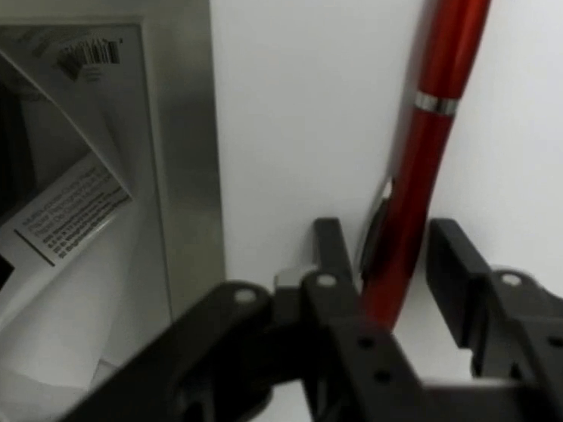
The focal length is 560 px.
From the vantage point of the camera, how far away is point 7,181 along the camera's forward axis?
39.4cm

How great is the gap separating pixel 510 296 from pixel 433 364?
85mm

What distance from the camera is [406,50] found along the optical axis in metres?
0.15

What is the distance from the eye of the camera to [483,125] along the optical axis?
0.16 meters

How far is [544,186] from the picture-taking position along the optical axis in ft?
0.55

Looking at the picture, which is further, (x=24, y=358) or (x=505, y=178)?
(x=24, y=358)

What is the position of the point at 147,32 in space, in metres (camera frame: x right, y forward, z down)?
(-0.034, 0.142, -0.046)

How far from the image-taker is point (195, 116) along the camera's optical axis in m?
0.15

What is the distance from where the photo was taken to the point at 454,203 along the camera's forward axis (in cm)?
16.8

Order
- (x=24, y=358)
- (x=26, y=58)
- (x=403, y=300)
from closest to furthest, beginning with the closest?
(x=403, y=300) → (x=26, y=58) → (x=24, y=358)

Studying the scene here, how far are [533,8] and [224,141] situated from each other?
89 mm

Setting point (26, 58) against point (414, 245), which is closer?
point (414, 245)

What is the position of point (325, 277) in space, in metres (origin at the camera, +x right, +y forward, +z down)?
(0.010, 0.128, 0.015)

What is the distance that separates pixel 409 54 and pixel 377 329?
0.263 feet

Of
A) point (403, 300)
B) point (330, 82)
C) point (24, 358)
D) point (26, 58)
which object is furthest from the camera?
point (24, 358)

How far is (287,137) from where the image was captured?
0.517ft

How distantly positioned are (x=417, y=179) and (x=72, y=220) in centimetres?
25.2

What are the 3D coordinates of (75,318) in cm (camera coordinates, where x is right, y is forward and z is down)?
(-12.9, 35.1, 6.8)

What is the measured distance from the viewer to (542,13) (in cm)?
14.4

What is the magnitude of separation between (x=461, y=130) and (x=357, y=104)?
0.103ft

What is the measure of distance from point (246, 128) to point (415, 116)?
0.152ft

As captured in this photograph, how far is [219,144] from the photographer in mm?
158

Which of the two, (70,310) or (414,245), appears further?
(70,310)
